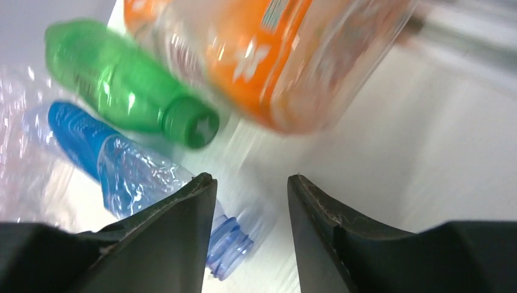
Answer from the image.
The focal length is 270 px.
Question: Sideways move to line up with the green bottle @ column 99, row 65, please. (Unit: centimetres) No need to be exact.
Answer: left by 10

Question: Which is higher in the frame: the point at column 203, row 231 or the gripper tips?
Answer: the gripper tips

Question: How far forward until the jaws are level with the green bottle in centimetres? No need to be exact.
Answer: 7

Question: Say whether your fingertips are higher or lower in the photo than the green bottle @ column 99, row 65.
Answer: lower

